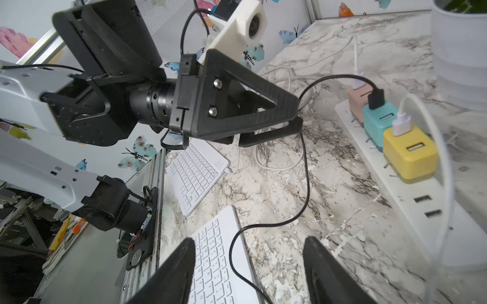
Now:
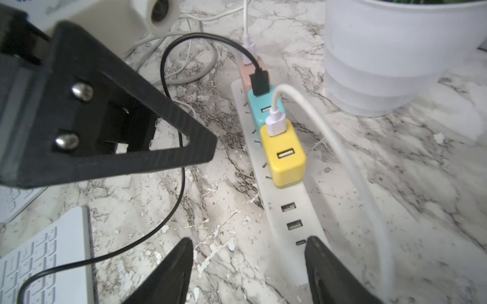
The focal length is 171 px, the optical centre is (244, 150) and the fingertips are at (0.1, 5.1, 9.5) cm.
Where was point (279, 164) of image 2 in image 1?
[411, 155]
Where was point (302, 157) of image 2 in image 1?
[435, 148]
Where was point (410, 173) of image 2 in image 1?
out of view
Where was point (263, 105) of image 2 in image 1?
[382, 114]
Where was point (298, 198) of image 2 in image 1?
[433, 192]
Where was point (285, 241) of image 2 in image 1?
[427, 228]
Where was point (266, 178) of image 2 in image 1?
[390, 176]
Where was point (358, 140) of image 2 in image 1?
out of view
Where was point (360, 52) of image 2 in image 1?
[482, 52]
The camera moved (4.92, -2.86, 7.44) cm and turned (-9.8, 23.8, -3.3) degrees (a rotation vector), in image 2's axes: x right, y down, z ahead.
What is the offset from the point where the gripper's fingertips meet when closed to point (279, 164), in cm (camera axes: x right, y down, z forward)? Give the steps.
Same point in image 1: (411, 155)
Lens distortion: small
With the camera's turn undone = (411, 155) rotated by (9.8, -23.8, 3.3) degrees = (309, 133)
Parallax in y = 133 − 164 = -31 px
Pixels from centre = 133 − 150 = -17 px
Depth = (focal length × move down − pixels from centre × move ahead) / parallax = (171 × (-2.86) − (-17) × 7.44) / (-31) = (-489.06 − (-126.48)) / (-31) = -362.58 / (-31) = 11.7 cm
Right of the camera = (x − centre x) × depth / focal length = (279 − 244) × 11.7 / 171 = 2.4 cm
Down from the camera = (y − centre y) × depth / focal length = (164 − 150) × 11.7 / 171 = 1.0 cm
From the fingertips = (right, down, depth) − fingertips = (2.4, 1.0, 11.7) − (0.1, 5.1, 9.5) = (2.3, -4.1, 2.2) cm
Between the fingers? no
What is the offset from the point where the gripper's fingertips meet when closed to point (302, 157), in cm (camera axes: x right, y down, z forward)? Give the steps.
Same point in image 1: (435, 148)
Lens distortion: small
With the camera's turn undone = (435, 148) rotated by (9.8, -23.8, 3.3) degrees = (323, 129)
Parallax in y = 129 − 157 = -28 px
Pixels from centre = 129 − 150 = -21 px
Depth = (focal length × move down − pixels from centre × move ahead) / parallax = (171 × (-2.86) − (-21) × 7.44) / (-28) = (-489.06 − (-156.24)) / (-28) = -332.82 / (-28) = 11.9 cm
Right of the camera = (x − centre x) × depth / focal length = (302 − 244) × 11.9 / 171 = 4.0 cm
Down from the camera = (y − centre y) × depth / focal length = (157 − 150) × 11.9 / 171 = 0.5 cm
From the fingertips = (right, down, depth) − fingertips = (4.0, 0.5, 11.9) − (0.1, 5.1, 9.5) = (3.9, -4.6, 2.4) cm
Between the fingers? no
